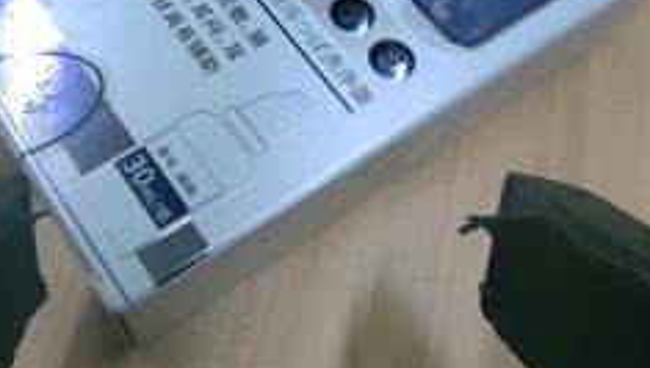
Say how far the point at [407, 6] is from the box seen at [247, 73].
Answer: approximately 30 millimetres
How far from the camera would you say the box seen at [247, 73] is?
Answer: approximately 99 millimetres
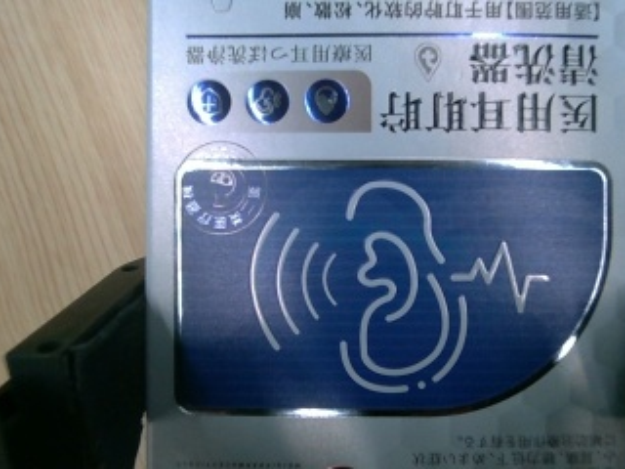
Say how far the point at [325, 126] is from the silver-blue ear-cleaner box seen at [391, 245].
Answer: approximately 22 millimetres
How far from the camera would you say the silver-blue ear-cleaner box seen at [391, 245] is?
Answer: approximately 67 millimetres
